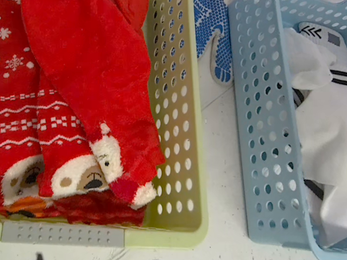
(1) Need depth of the green basket at (63, 233) from the camera. Report lengths in centimetres. Number only.
Solution: 20.8
(2) If you stretched a string from pixel (68, 112) straight to the green basket at (63, 233), how long would it be in centimetres? Number only.
Solution: 8.6
(3) Distance from camera to pixel (345, 61) minus distance to pixel (68, 112): what is it in centimetres? Number only.
Solution: 25.9
(4) Which of these is closer to the viewer: pixel (272, 60) or pixel (26, 226)?
Solution: pixel (26, 226)
(5) How far back from the lens is pixel (37, 174) in centimetres? Number only.
Solution: 26.5
(6) Give me the depth of pixel (124, 109). Report lengths in centimetres. Number only.
Solution: 28.7
(7) Compute the depth of pixel (183, 137) in camera coordinates. Report lengths in centimetres. Number only.
Solution: 29.2
(8) Estimate the real-world distance between pixel (26, 226) and pixel (183, 137). Report lengths in centimetres. Number only.
Solution: 14.4
